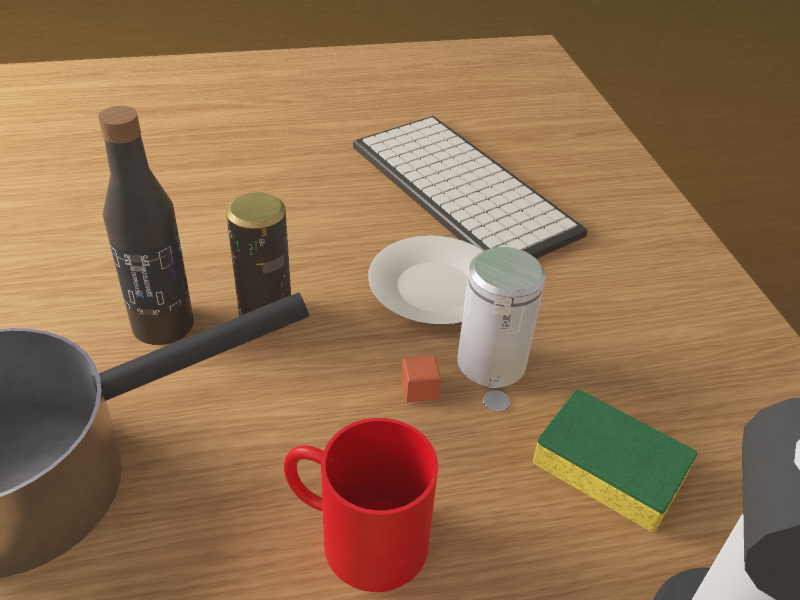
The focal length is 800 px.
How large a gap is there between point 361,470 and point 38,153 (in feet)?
2.161

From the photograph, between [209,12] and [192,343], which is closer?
[192,343]

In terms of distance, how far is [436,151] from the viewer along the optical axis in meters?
1.020

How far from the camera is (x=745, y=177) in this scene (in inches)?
87.82

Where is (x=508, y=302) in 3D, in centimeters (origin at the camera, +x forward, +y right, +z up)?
(67.1, 9.1, -0.2)

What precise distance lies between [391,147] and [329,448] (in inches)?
21.73

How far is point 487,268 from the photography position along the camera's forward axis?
686mm

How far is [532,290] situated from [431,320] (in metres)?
0.145

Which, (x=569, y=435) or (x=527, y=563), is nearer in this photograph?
(x=527, y=563)

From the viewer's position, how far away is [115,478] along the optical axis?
64.1 cm

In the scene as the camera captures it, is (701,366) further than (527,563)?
Yes

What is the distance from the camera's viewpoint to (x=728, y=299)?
856mm

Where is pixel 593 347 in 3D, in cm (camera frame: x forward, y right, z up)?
(79.4, 19.2, -4.7)

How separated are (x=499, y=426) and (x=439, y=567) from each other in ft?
0.494

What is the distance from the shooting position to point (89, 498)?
60.2 centimetres

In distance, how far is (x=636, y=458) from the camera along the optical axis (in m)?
0.653

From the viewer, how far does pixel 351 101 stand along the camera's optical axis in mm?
1142
